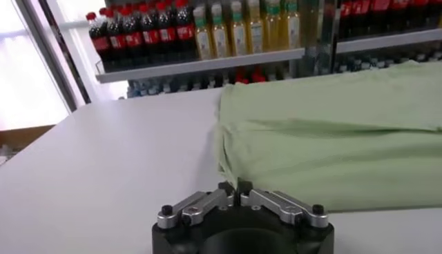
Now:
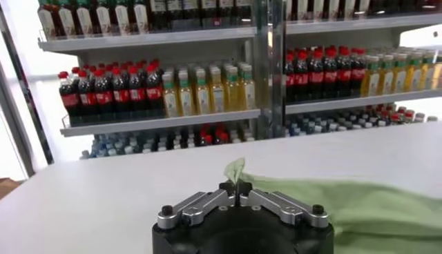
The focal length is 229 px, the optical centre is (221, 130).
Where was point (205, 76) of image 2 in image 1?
[241, 10]
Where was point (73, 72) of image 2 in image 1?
[101, 13]
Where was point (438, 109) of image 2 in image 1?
out of view
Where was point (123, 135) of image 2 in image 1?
[156, 82]
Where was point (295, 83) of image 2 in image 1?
[351, 13]
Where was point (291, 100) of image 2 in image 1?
[344, 35]
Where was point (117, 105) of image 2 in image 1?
[148, 47]
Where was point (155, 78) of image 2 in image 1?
[185, 15]
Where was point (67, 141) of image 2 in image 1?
[103, 87]
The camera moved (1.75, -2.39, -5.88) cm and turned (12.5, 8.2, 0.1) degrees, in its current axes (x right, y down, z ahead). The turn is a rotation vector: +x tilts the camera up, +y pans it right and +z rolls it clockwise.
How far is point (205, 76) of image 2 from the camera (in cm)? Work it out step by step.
In image 1: (241, 10)
Lens distortion: small
Corrected for the turn = (241, 10) rotated by (-12.5, -8.2, -0.1) degrees = (208, 68)
Parallax in y = 68 - 76 = -8 px, too small to triangulate
Depth ≈ 103.9 cm
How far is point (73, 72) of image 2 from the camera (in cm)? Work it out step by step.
In image 1: (101, 13)
Lens distortion: small
Corrected for the turn = (101, 13) rotated by (-12.5, -8.2, -0.1) degrees = (68, 64)
Parallax in y = 64 - 72 = -8 px, too small to triangulate
Depth ≈ 101.7 cm
